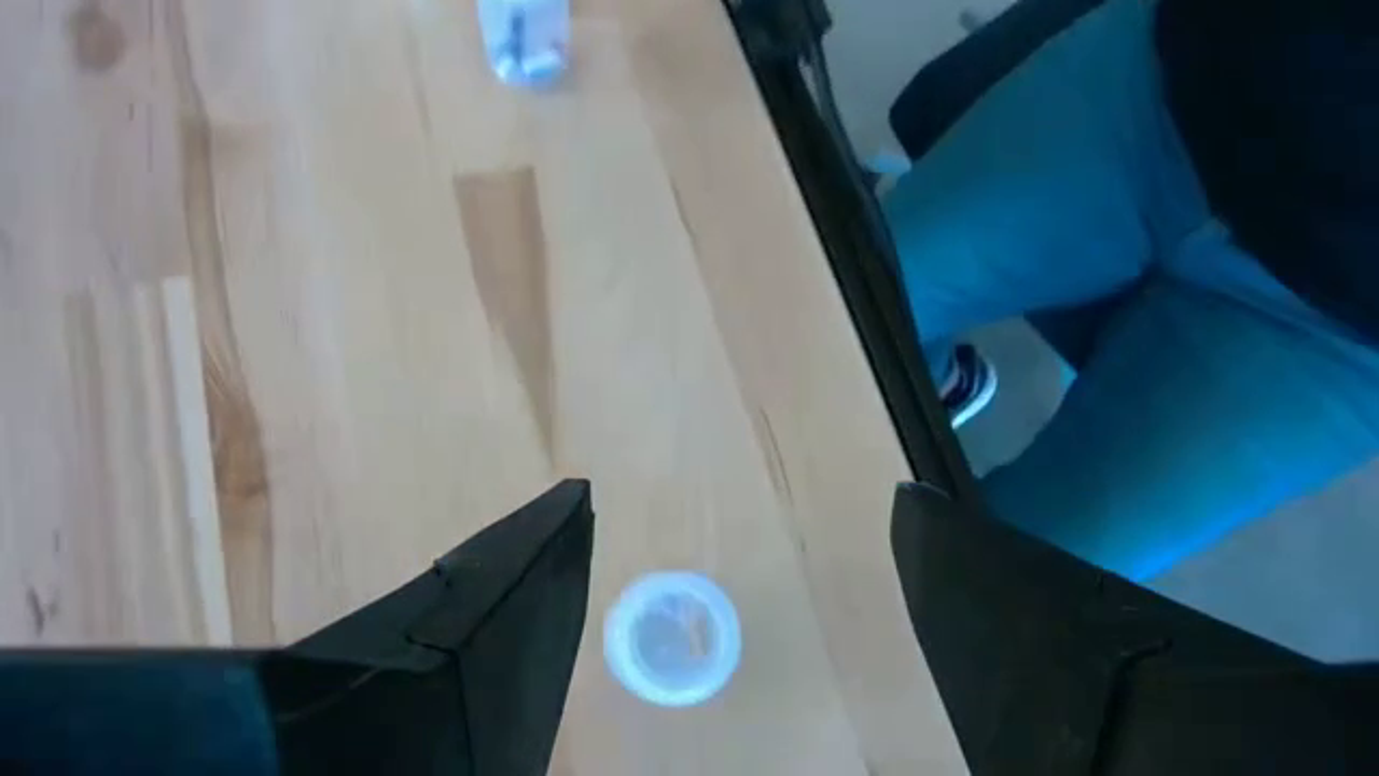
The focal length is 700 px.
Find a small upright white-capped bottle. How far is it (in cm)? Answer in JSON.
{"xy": [673, 639], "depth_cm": 22.2}
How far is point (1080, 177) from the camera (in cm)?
52.1
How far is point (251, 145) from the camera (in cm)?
25.8
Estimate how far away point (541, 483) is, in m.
0.233
